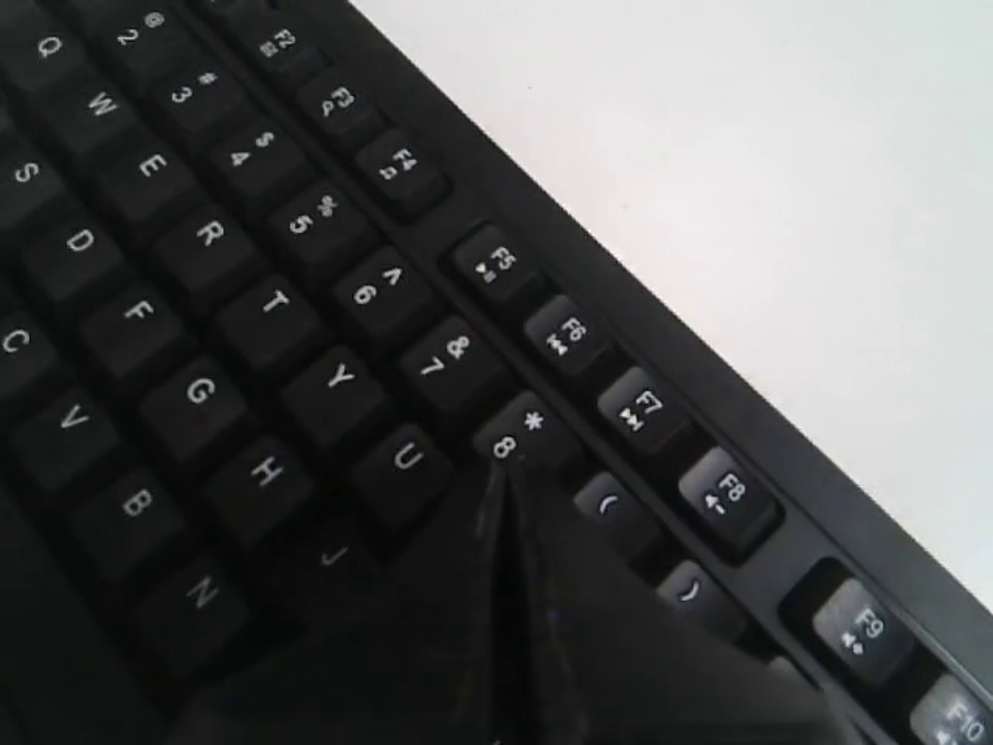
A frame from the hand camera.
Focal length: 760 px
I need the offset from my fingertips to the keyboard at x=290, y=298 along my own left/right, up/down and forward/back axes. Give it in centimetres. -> 3.8 centimeters left / 3.2 centimeters up / 3.4 centimeters forward
